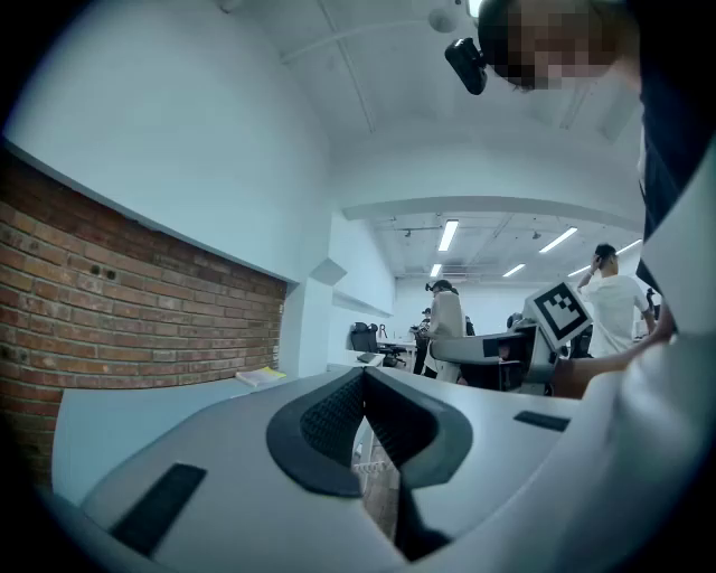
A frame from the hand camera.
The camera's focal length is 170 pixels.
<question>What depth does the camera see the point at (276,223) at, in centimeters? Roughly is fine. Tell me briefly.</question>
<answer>The distance between the lens and the point at (276,223) is 102 cm.</answer>
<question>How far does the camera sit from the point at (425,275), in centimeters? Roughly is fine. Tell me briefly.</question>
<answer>The z-distance from the camera to the point at (425,275) is 577 cm.</answer>
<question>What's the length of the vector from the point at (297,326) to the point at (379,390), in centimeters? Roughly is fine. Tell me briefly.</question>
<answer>The Euclidean distance from the point at (297,326) to the point at (379,390) measures 123 cm.</answer>
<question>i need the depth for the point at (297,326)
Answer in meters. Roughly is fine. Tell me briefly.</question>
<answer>The range from the camera to the point at (297,326) is 1.19 m.</answer>
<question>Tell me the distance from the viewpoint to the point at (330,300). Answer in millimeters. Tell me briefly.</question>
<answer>The point at (330,300) lies at roughly 1597 mm from the camera.</answer>
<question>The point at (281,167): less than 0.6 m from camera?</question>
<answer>No.</answer>
